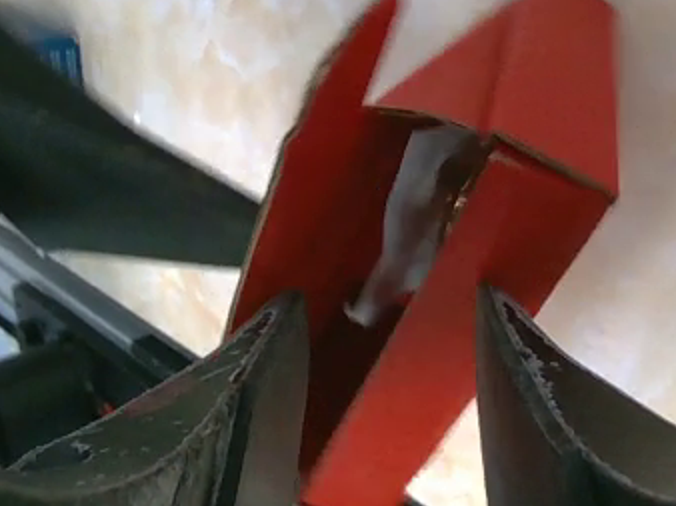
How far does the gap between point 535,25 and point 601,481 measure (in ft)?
0.383

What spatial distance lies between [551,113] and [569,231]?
0.070ft

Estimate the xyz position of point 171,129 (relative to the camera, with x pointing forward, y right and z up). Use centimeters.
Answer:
(36.1, -7.5, 5.7)

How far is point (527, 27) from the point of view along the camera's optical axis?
0.154 m

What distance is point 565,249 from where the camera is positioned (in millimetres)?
132

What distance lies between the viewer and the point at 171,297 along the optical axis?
1.349 feet

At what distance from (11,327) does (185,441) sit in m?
0.542

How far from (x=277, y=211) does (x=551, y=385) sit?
6.0 cm

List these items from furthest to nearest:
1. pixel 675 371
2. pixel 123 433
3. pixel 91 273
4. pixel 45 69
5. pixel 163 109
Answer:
pixel 91 273, pixel 163 109, pixel 675 371, pixel 45 69, pixel 123 433

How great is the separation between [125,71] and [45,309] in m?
0.207

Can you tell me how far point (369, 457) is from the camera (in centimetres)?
17.0

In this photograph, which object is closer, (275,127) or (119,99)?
(275,127)

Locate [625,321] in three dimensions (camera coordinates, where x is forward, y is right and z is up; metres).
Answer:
(0.209, 0.078, -0.019)

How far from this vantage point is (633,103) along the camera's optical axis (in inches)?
7.40

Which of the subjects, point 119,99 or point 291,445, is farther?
point 119,99

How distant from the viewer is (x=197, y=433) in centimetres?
8.3

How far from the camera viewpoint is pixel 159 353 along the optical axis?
43.9 cm

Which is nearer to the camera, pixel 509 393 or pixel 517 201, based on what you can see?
pixel 509 393

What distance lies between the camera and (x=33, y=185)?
165 mm

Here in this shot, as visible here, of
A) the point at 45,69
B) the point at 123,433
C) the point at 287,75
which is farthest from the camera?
the point at 287,75

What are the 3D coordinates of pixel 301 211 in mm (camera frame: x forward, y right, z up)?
(139, -6, 7)

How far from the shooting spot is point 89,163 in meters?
0.152

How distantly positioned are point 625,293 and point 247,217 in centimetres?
11.0
